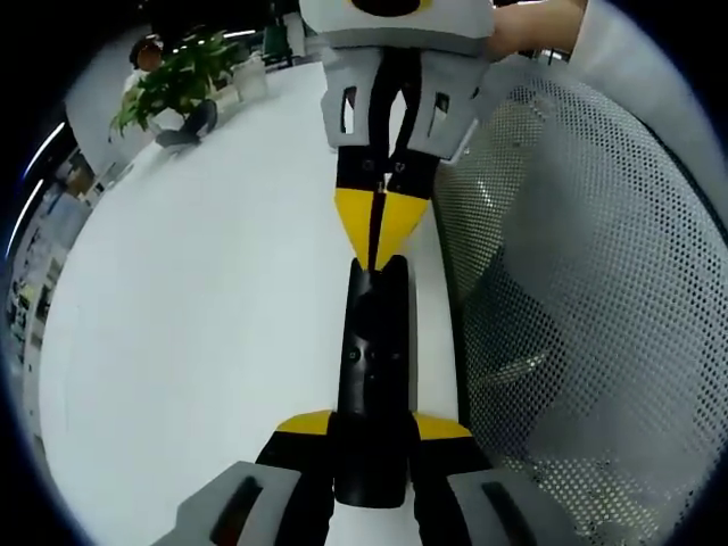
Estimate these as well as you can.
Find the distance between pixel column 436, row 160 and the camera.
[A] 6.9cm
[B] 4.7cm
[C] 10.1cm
[C] 10.1cm
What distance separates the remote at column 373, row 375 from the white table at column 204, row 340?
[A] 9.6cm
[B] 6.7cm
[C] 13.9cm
[C] 13.9cm
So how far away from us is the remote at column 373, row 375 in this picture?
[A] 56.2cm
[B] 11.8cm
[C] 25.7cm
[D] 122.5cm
[B] 11.8cm
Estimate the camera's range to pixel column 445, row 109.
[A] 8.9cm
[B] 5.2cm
[A] 8.9cm
